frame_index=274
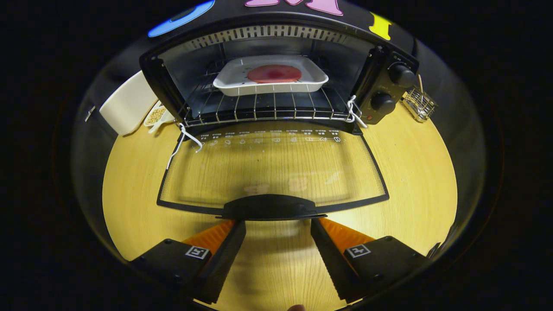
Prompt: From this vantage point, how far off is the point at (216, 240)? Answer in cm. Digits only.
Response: 8.9

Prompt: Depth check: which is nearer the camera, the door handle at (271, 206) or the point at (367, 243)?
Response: point at (367, 243)

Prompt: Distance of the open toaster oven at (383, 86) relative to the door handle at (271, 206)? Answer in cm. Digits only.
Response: 21.6

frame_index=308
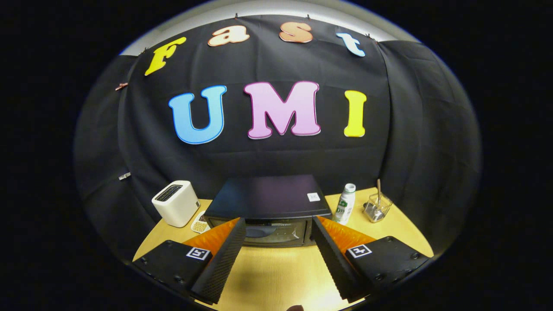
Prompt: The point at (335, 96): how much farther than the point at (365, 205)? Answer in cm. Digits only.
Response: 19.6

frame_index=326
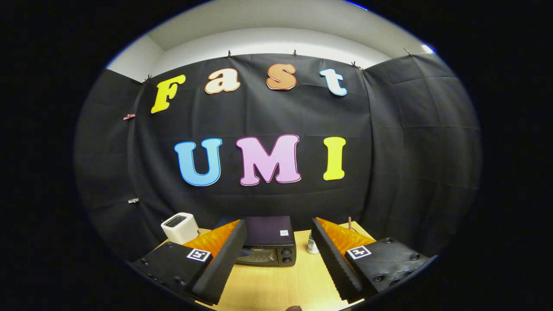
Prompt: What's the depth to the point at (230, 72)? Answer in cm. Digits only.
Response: 74.8

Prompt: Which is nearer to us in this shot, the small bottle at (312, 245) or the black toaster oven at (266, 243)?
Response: black toaster oven

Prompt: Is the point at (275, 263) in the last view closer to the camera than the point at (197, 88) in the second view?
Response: yes

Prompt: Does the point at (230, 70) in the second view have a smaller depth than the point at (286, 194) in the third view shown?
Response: yes

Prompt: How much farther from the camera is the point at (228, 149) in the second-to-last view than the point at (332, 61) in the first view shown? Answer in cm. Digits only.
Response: 52.3

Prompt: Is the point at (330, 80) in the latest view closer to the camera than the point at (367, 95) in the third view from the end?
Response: no

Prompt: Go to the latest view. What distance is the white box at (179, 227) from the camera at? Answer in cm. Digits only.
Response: 49.8

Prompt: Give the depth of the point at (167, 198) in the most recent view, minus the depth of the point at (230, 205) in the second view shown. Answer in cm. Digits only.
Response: 41.6

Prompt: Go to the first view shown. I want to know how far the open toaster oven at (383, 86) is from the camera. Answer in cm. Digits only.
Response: 12.3

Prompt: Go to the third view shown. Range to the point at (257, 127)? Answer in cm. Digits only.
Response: 80.5

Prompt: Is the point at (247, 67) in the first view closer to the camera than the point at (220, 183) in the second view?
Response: yes

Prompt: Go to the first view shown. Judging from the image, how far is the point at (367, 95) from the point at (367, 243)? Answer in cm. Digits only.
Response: 19.5

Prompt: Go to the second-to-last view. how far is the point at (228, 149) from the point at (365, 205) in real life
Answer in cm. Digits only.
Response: 72.6

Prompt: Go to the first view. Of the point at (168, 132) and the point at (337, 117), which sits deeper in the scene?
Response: point at (168, 132)

